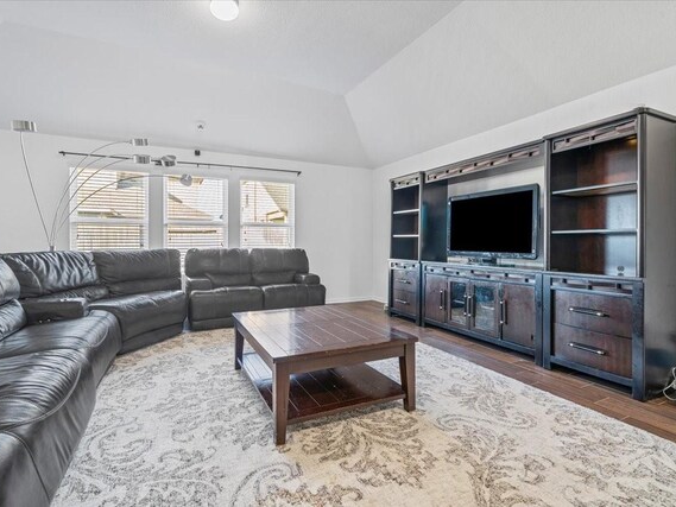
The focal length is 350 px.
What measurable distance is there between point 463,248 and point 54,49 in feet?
15.7

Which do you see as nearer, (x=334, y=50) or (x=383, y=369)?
(x=383, y=369)

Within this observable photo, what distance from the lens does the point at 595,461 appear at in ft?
5.72

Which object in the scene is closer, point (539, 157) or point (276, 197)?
point (539, 157)

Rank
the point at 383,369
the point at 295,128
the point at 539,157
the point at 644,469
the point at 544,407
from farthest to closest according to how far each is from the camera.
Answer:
the point at 295,128
the point at 539,157
the point at 383,369
the point at 544,407
the point at 644,469

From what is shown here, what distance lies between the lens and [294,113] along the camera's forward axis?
483 centimetres

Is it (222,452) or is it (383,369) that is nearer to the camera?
(222,452)

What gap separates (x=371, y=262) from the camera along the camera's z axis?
6.50 m

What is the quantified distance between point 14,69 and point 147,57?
1.29m

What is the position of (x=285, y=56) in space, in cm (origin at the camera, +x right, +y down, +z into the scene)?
(-56, -209, 370)

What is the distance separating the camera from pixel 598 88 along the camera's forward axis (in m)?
3.14

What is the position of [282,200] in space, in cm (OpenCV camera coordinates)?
(-94, -89, 582)

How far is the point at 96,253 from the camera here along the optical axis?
3889 mm

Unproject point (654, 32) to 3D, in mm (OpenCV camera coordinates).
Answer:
(2235, -1568, 2589)

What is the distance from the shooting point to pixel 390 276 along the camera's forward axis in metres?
5.06

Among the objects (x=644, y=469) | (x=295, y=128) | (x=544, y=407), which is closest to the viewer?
(x=644, y=469)

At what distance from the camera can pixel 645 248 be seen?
2452 mm

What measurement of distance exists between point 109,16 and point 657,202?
4599 millimetres

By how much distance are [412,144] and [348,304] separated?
2743 millimetres

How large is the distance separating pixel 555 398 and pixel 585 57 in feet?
8.82

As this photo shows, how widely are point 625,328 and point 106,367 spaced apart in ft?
12.3

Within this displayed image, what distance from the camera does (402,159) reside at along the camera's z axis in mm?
5713

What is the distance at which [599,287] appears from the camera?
2693mm
